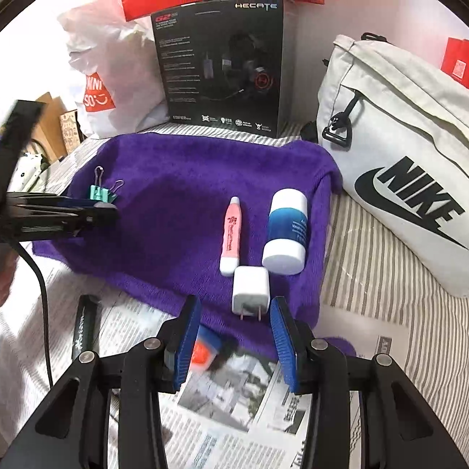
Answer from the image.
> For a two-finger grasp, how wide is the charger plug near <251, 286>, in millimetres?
26 millimetres
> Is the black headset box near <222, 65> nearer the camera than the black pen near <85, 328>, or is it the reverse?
The black pen
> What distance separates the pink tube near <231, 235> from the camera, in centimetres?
20.6 centimetres
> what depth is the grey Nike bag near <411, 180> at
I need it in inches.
6.2 inches
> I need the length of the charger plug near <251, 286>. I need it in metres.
0.038 metres
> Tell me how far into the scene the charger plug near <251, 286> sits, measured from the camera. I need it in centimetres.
15.7 centimetres
